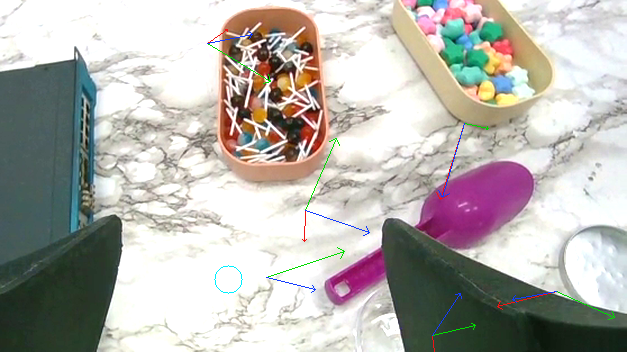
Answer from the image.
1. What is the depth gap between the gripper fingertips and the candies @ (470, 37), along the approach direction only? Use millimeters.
The candies @ (470, 37) is 336 millimetres ahead.
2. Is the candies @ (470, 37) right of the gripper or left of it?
For the candies @ (470, 37), it's right.
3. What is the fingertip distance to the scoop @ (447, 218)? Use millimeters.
The gap is 275 millimetres.
